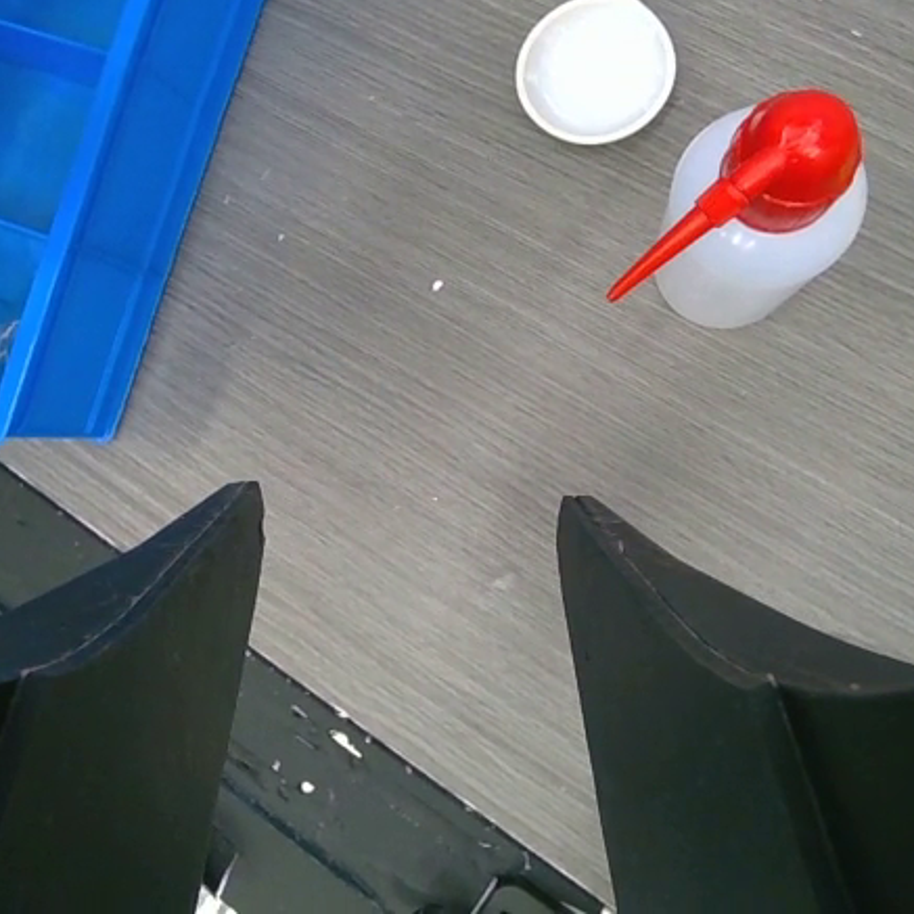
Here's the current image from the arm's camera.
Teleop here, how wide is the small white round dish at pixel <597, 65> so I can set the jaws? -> about 0.07 m
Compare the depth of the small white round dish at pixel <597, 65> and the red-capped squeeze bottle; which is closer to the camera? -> the red-capped squeeze bottle
